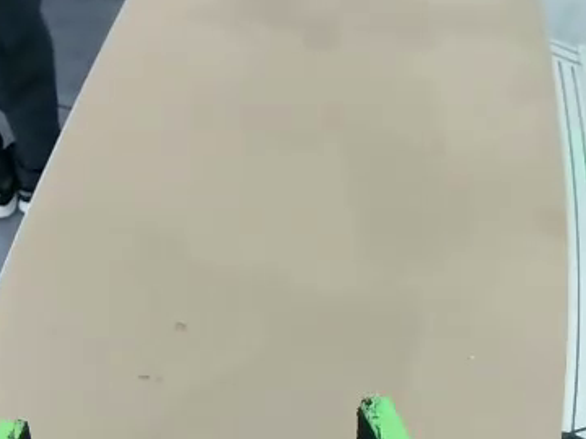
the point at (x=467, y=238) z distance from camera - 25in
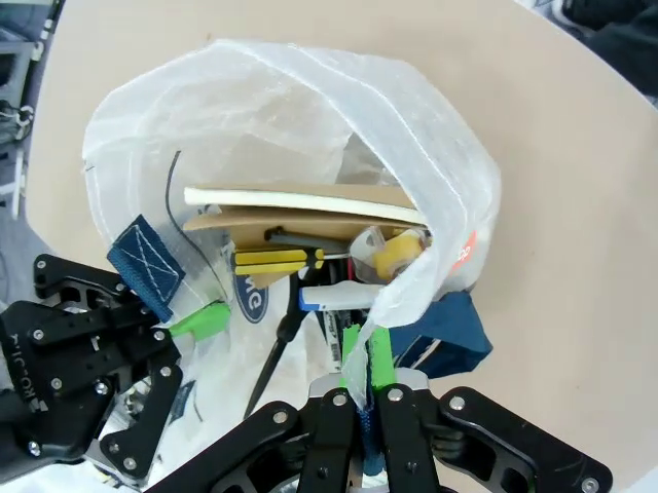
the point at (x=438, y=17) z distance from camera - 11in
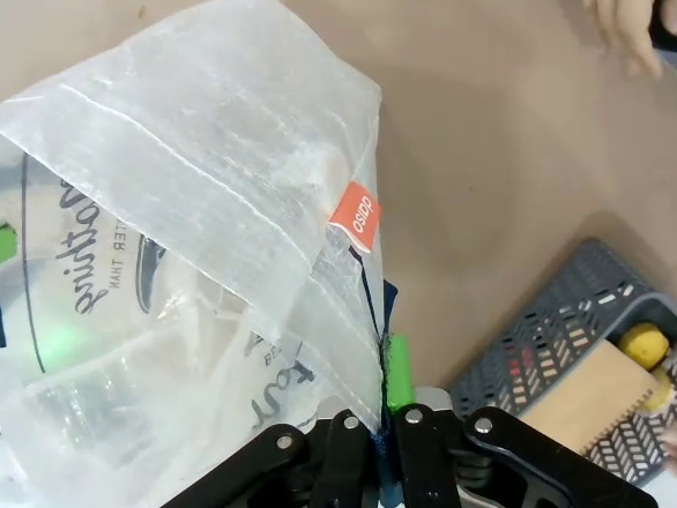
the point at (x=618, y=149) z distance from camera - 12in
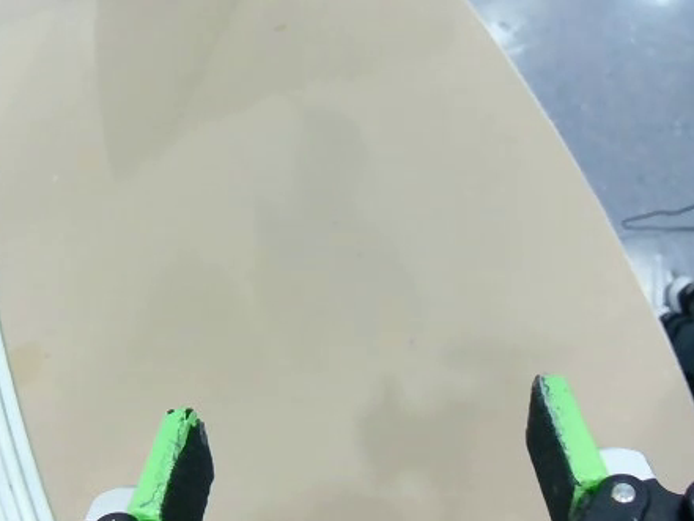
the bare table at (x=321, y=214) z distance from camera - 16in
